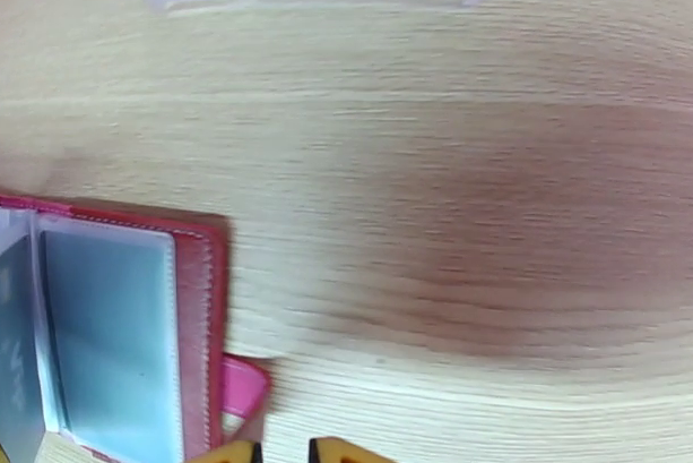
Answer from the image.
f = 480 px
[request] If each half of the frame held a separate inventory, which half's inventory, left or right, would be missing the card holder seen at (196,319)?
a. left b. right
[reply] b
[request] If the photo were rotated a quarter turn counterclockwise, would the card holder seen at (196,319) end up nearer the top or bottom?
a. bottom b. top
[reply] a
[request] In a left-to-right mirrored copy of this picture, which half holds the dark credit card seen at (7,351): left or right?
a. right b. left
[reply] a
